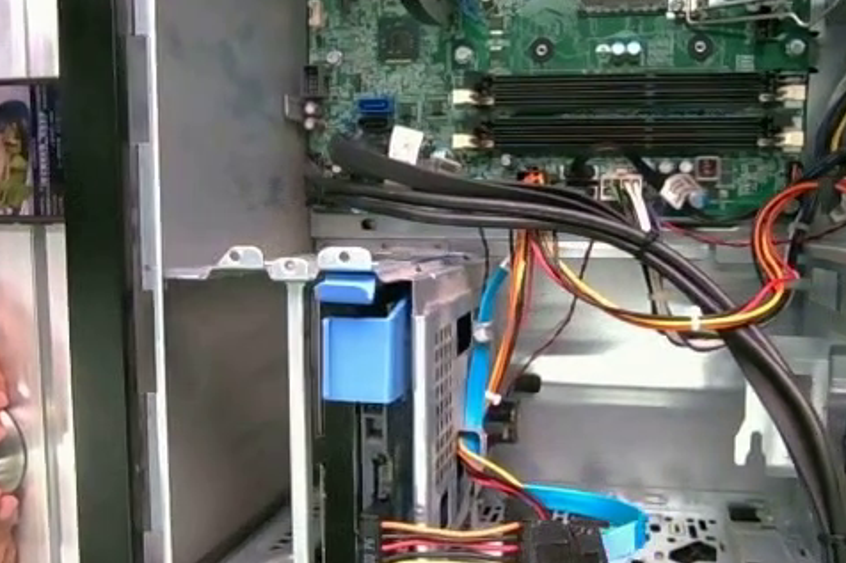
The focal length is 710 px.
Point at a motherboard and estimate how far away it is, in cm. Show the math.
Location: (557, 11)
Edge pixels: (310, 27), (807, 27)
Size in the image = 807 - 310 = 497 px
Physical size ≈ 24.1 cm
Distance = focal length · physical size / size in the image = 710 · 24.1 / 497 = 34.4 cm
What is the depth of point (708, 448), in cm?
36.2
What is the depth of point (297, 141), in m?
0.36
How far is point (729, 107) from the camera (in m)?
0.33
